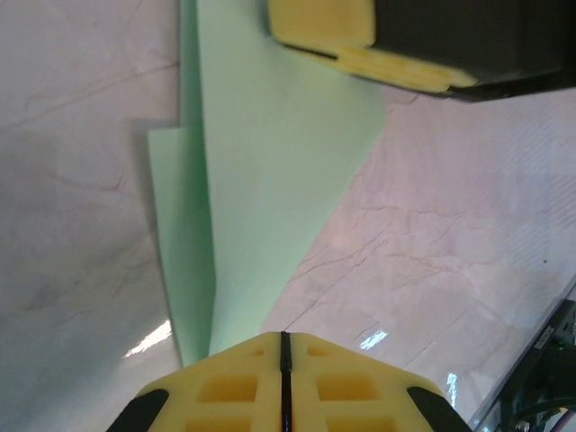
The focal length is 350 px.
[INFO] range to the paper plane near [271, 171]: 12.5 cm
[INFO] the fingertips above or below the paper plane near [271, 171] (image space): below
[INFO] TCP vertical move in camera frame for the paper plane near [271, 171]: up
